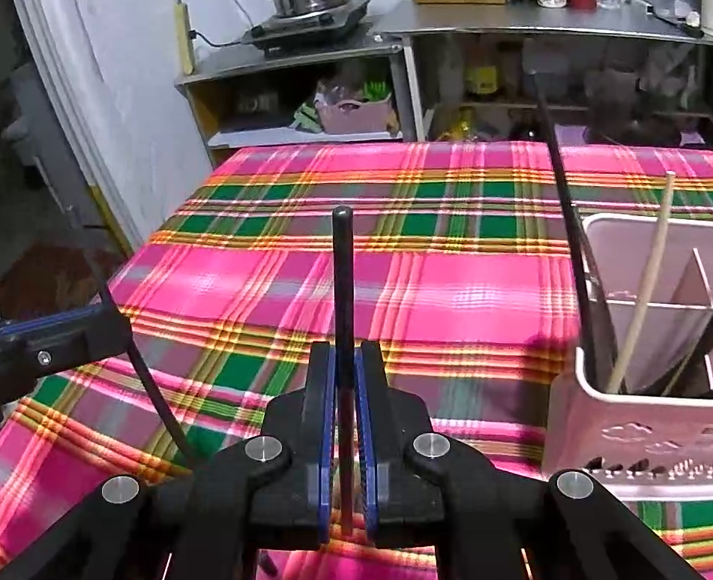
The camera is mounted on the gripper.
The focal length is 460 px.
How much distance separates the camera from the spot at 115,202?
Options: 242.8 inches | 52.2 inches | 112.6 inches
52.2 inches

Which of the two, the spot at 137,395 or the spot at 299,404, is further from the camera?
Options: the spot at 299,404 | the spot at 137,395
the spot at 137,395

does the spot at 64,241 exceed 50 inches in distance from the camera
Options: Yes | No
Yes

